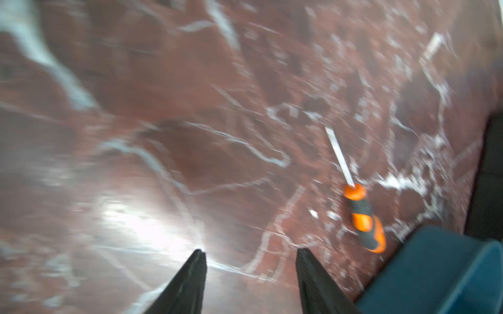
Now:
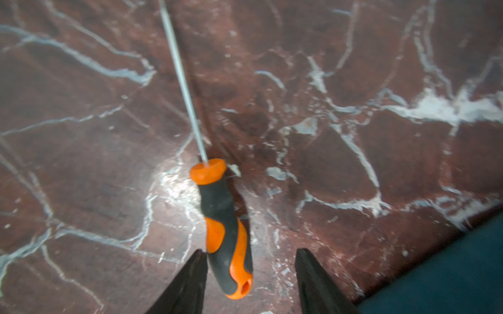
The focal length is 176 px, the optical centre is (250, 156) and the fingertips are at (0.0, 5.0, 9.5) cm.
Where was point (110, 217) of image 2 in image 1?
[239, 250]
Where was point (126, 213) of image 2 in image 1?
[249, 246]
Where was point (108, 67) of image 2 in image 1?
[267, 156]
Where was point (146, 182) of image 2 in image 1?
[267, 224]
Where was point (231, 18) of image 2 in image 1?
[325, 139]
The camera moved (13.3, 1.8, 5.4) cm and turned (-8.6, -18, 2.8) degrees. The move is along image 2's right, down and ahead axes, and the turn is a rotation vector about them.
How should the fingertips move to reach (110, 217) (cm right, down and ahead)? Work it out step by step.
Match in image 1: (239, 250)
Lens distortion: small
Corrected for the turn = (239, 250) rotated by (8.6, 18, -2.8) degrees = (298, 220)
Parallax in x = 298 - 110 = 188 px
Pixels from centre = 298 - 250 = 48 px
Depth = (focal length * move right - pixels from centre * move ahead) / parallax = (176 * 13.3 - 48 * 5.4) / 188 = (2340.8 - 259.2) / 188 = 2081.6 / 188 = 11.1 cm
Right of the camera ~ -8.9 cm
Down from the camera ~ 3.6 cm
From the fingertips = (right, down, depth) - fingertips = (-8.9, 3.6, 11.1) - (0.0, 5.0, 9.5) = (-8.9, -1.4, 1.6) cm
Between the fingers? no
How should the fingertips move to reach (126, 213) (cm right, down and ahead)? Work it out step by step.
Match in image 1: (249, 246)
Lens distortion: small
Corrected for the turn = (249, 246) rotated by (8.6, 18, -2.8) degrees = (308, 217)
Parallax in x = 308 - 126 = 182 px
Pixels from centre = 308 - 250 = 58 px
Depth = (focal length * move right - pixels from centre * move ahead) / parallax = (176 * 13.3 - 58 * 5.4) / 182 = (2340.8 - 313.2) / 182 = 2027.6 / 182 = 11.1 cm
Right of the camera ~ -7.8 cm
Down from the camera ~ 3.4 cm
From the fingertips = (right, down, depth) - fingertips = (-7.8, 3.4, 11.1) - (0.0, 5.0, 9.5) = (-7.8, -1.6, 1.6) cm
Between the fingers? no
